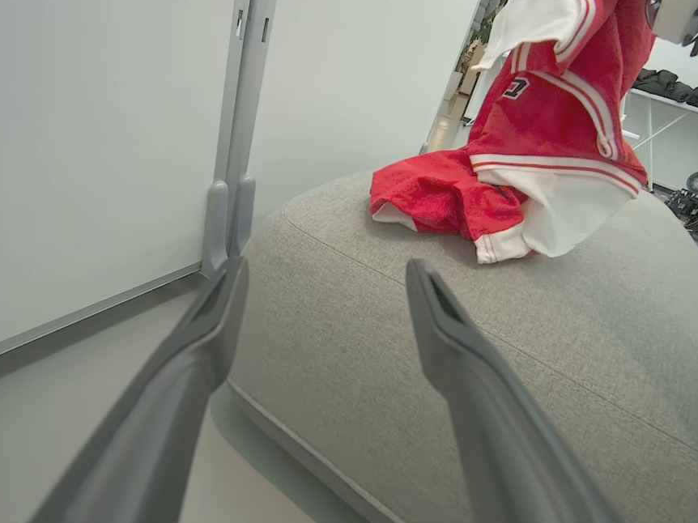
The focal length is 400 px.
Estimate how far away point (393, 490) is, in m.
0.369
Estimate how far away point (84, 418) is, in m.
0.506
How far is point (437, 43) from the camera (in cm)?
112.9
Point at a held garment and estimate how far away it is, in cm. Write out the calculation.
Location: (565, 91)
Opposite edges: (489, 90), (633, 198)
Span in the image = √((633 − 489)² + (198 − 90)²) = 180 px
Real span ≈ 16.5 cm
Depth = focal length × real span ÷ span in the image = 400 × 16.5 ÷ 180 = 36.7 cm
